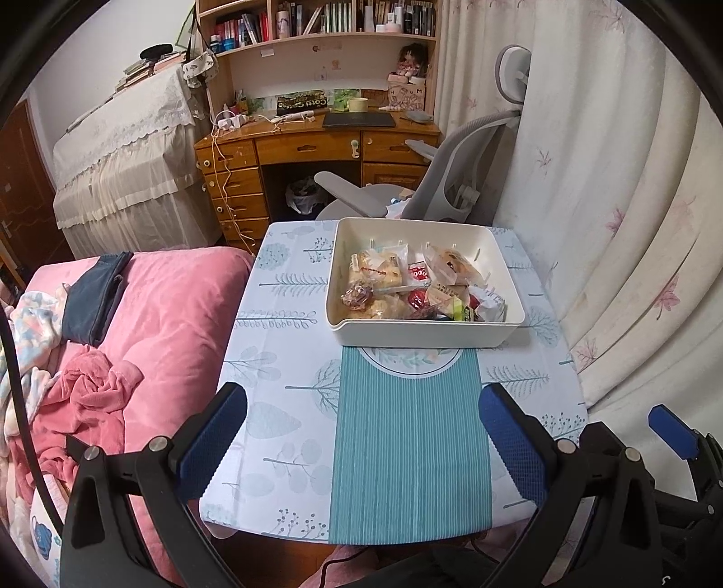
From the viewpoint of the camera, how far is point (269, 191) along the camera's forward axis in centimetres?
135.1

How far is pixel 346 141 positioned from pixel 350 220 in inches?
30.68

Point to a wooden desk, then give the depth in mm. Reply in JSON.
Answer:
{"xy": [316, 149], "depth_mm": 1116}

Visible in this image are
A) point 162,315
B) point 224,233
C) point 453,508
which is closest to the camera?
point 453,508

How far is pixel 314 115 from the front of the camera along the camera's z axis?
1.122 m

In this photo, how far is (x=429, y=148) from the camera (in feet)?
3.299

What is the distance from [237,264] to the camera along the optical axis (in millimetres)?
790

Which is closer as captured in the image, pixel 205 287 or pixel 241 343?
pixel 241 343

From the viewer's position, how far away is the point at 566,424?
0.361 meters

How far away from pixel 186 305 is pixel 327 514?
650 millimetres

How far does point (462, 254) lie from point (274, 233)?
0.453 m

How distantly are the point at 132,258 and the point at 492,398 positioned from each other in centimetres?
121.7

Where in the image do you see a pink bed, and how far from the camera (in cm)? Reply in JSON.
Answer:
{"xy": [136, 326], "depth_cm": 64.1}

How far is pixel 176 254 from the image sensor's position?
2.686 ft

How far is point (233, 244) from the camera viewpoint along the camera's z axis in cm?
157.2

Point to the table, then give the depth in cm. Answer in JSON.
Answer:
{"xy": [280, 407], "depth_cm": 39.9}

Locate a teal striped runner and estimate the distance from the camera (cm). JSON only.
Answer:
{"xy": [409, 443], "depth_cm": 36.6}

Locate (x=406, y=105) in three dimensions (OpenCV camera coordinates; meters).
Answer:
(0.253, -1.110, 1.223)

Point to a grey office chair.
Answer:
(452, 181)

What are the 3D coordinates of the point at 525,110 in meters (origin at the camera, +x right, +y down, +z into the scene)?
(0.378, -0.448, 0.431)

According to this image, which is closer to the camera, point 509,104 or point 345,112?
point 509,104

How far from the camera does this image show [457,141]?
0.480 metres

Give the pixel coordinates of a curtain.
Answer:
[633,226]
